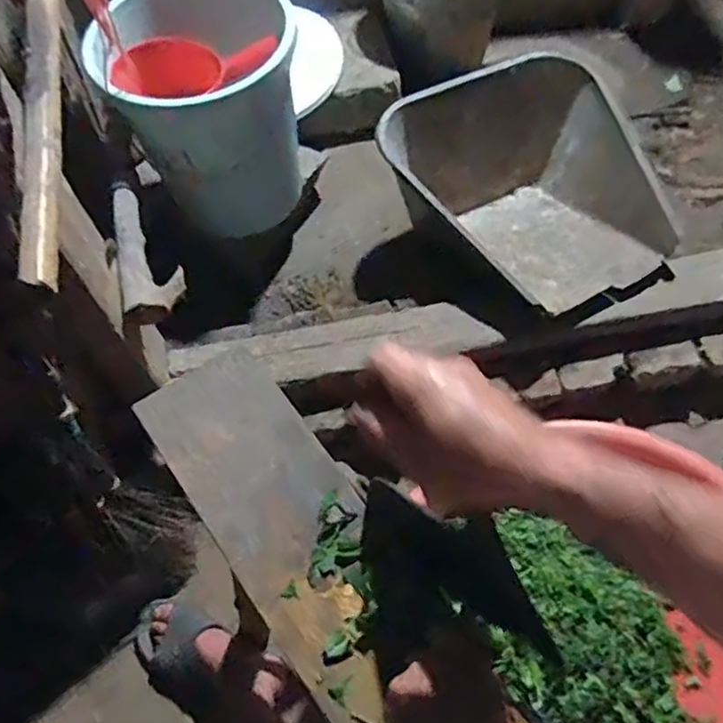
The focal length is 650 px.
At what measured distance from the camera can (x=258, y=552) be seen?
1.978ft

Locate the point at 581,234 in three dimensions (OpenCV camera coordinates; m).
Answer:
(0.418, -0.237, 1.244)

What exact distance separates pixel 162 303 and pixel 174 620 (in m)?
0.490

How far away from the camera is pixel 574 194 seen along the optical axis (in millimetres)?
1358

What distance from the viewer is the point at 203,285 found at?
118.4 centimetres

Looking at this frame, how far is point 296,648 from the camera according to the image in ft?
1.815

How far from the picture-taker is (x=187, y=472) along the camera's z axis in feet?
2.137

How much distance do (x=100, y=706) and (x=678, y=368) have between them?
1.068 metres

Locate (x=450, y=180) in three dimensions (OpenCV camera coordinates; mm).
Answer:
(189, -375, 1402)

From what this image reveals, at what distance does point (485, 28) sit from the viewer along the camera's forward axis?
1620 mm

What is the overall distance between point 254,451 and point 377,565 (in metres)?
0.174

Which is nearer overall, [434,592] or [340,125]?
[434,592]

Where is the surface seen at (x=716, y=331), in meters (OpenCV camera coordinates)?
(0.609, -0.049, 1.100)

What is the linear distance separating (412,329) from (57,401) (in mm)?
538

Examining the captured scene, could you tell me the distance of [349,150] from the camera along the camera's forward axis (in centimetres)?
140.7

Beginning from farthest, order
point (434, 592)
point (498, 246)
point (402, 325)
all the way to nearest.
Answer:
1. point (498, 246)
2. point (402, 325)
3. point (434, 592)

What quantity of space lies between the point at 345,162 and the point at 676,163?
82.0 cm

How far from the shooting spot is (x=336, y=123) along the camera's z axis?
1.484 meters

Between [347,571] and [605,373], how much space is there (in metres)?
0.688

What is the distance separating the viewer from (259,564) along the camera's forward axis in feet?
1.957

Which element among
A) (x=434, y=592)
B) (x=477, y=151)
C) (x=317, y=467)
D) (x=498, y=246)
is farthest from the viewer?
(x=477, y=151)

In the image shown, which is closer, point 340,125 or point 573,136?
point 573,136

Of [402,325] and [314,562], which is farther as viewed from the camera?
[402,325]
